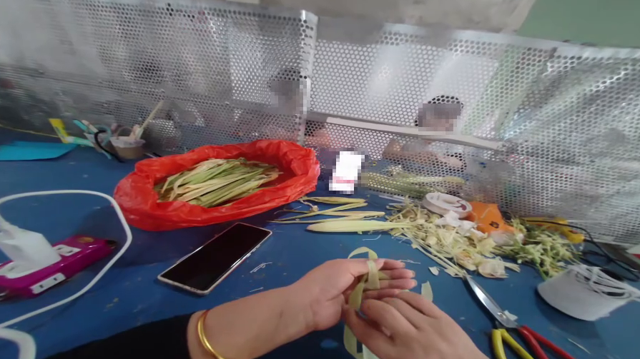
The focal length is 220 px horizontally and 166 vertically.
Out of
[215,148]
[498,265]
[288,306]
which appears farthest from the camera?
[215,148]

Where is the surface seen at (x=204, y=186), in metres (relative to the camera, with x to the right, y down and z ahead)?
(-0.227, 0.020, 0.454)

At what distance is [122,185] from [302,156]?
1.030ft

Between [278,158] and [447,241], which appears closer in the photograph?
[447,241]

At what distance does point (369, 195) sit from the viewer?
25.39 inches

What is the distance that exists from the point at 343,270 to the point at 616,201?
29.15 inches

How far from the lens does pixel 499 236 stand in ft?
1.443

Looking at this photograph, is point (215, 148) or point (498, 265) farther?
point (215, 148)

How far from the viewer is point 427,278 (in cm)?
33.8

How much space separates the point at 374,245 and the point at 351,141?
3.312 feet

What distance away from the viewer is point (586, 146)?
462 millimetres

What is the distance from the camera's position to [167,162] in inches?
17.80

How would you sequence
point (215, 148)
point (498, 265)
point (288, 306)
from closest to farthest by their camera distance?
1. point (288, 306)
2. point (498, 265)
3. point (215, 148)

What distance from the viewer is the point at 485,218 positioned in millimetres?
466

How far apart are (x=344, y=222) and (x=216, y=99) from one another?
4.635ft

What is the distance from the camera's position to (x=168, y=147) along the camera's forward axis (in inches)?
32.96

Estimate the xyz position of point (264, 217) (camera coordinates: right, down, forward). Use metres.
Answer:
(-0.118, 0.110, 0.469)

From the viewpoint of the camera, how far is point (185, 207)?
32.3 centimetres

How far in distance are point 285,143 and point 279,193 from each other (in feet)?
0.659

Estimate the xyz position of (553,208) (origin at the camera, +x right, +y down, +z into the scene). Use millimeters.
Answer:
(605, 98, 532)

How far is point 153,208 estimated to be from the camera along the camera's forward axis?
0.297 m

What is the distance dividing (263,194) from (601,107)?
69.9 cm
